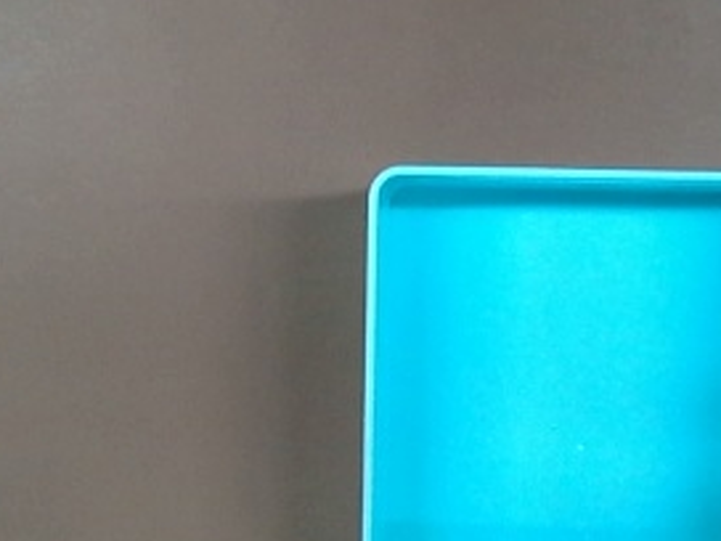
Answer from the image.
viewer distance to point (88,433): 0.594 m.
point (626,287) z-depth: 0.580 m.
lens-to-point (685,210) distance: 0.575 m.
